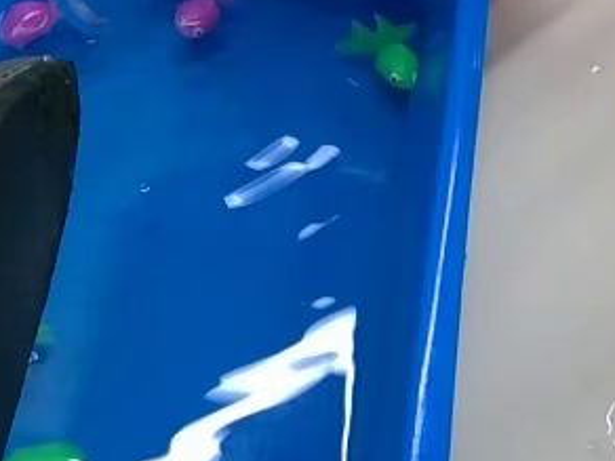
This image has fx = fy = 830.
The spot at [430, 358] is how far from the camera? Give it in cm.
It's about 19.4 centimeters away.
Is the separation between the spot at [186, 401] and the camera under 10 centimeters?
No
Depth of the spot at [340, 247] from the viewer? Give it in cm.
Roughly 27.7 centimeters.
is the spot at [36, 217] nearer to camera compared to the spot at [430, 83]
Yes
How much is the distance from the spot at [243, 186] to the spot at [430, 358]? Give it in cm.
It comes to 11.6 centimeters.
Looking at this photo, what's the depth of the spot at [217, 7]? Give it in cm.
Somewhere near 32.7 centimeters.
